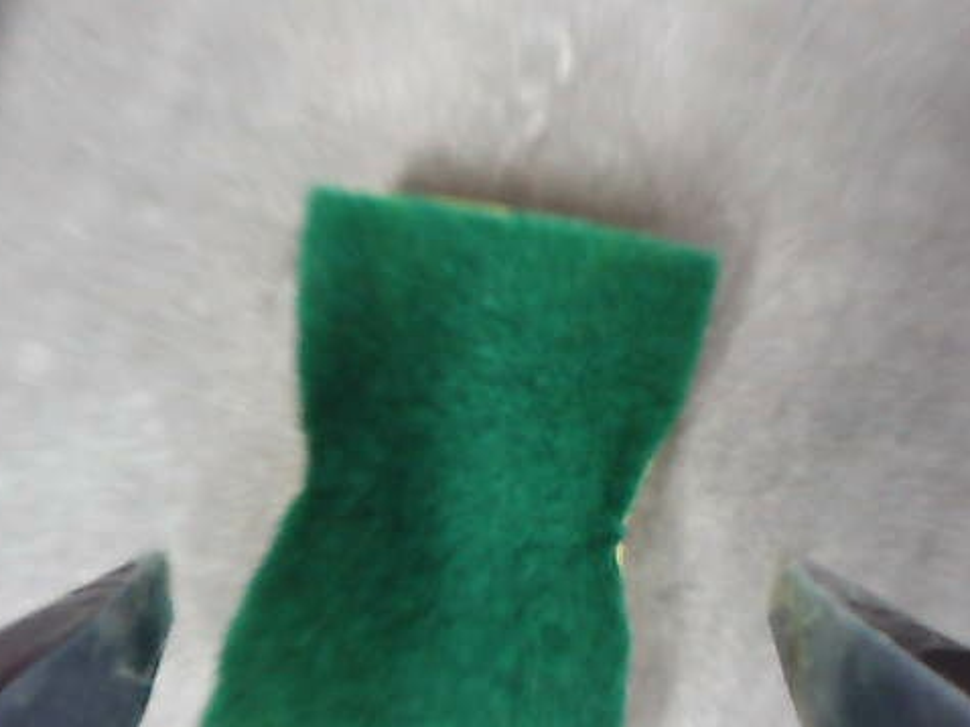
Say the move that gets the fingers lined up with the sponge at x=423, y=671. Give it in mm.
Jog 8 mm left and 19 mm down.
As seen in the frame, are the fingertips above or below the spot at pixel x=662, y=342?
In the frame, the fingertips are below the spot at pixel x=662, y=342.
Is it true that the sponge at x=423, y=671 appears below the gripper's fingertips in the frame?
Yes.
